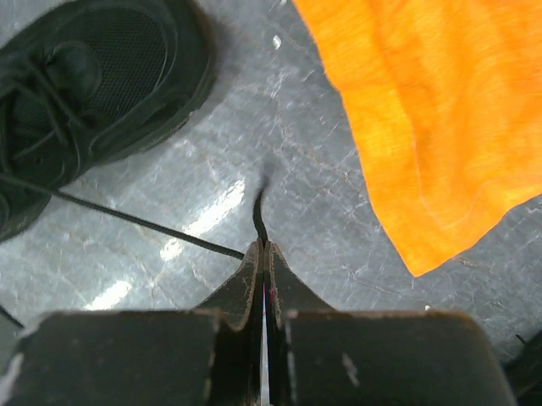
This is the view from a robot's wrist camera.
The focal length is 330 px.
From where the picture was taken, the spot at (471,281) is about 0.298 metres away.
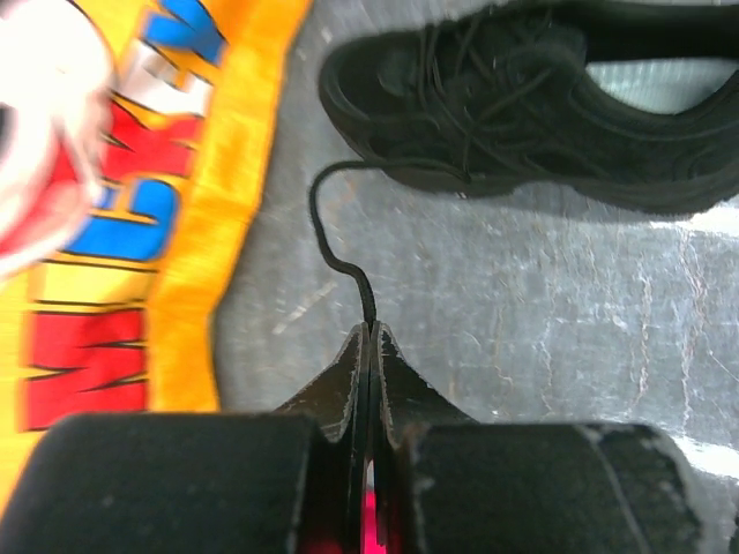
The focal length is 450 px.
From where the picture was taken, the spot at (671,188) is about 0.249 metres away.
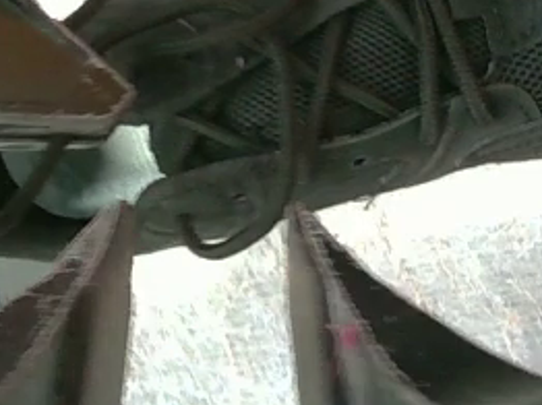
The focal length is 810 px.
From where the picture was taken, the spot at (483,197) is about 0.279 metres away.
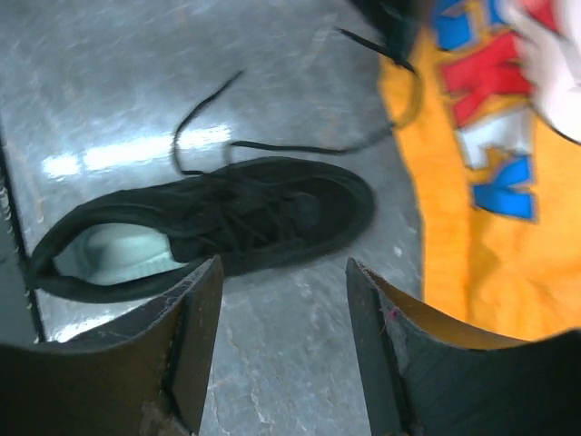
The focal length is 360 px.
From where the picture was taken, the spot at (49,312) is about 0.327 metres away.
